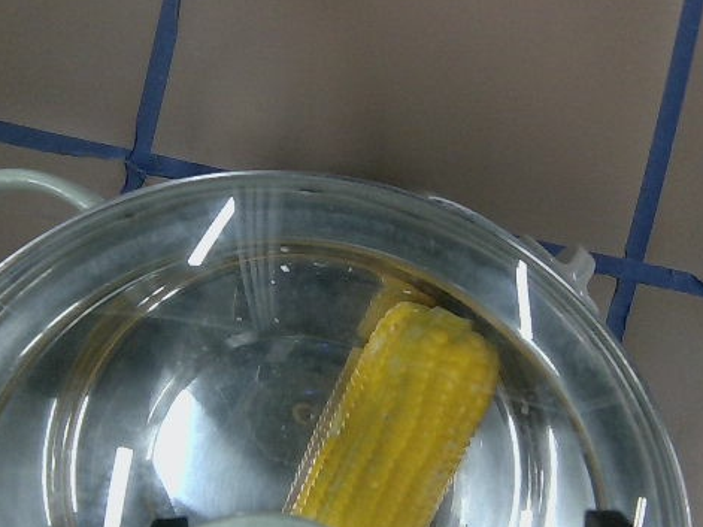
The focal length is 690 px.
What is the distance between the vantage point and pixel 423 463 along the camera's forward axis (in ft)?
0.83

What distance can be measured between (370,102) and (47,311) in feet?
0.59

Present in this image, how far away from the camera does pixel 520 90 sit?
0.33 metres

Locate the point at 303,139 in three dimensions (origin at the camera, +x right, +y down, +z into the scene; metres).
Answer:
(-0.023, -0.059, 0.330)

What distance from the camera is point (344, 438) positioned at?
10.12 inches

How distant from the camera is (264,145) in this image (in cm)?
33.0

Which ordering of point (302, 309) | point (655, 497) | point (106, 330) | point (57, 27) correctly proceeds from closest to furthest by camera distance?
point (655, 497)
point (106, 330)
point (302, 309)
point (57, 27)

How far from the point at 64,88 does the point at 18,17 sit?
0.04 metres

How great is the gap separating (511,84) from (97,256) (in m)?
0.21

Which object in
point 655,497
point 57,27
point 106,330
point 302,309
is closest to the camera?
point 655,497

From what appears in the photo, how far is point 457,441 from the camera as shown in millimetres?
254

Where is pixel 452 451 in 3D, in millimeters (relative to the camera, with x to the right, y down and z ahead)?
(37, 69, 255)

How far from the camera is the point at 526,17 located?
0.33 metres

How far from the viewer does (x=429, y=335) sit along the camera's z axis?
0.828 feet

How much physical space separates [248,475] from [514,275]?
157 millimetres

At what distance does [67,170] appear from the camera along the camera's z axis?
32.7cm

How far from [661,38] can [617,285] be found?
0.388 feet

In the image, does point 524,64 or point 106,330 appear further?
point 524,64

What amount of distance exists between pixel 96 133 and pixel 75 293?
139mm

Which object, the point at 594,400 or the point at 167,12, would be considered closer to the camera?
the point at 594,400

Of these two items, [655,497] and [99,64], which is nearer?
[655,497]

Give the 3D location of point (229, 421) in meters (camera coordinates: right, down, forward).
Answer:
(-0.054, 0.070, 0.302)

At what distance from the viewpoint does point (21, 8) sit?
0.32m
